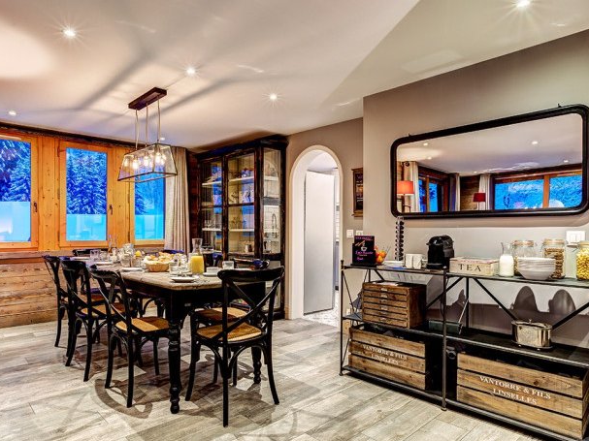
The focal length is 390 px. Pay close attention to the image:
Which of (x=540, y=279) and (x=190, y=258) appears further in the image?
(x=190, y=258)

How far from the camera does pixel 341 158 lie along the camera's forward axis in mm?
4778

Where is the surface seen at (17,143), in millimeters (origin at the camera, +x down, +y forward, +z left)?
(-994, 4767, 3584)

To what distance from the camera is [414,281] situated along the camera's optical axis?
142 inches

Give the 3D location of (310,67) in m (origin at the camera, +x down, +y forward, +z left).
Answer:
(-1.24, 3.14, -0.12)

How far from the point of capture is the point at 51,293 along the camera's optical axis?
491cm

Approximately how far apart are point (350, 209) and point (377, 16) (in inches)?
102

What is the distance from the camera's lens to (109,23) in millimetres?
2386

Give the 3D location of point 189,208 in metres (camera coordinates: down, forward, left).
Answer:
(-0.19, 6.35, 1.75)

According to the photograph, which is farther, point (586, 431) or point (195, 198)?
point (195, 198)

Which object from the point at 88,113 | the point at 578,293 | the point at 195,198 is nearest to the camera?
the point at 578,293

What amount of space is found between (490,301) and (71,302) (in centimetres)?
359

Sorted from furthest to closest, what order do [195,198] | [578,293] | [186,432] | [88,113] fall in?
1. [195,198]
2. [88,113]
3. [578,293]
4. [186,432]

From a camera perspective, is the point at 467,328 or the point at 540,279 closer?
the point at 540,279

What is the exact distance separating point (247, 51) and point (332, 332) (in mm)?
3281

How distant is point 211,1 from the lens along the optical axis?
7.19 ft

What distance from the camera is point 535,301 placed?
115 inches

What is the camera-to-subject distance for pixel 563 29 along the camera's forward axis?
265 centimetres

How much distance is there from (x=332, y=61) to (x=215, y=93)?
1.22 meters

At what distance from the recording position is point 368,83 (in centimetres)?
351

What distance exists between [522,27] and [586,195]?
1.16 metres

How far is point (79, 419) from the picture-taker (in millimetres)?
2402

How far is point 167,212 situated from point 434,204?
13.8 ft
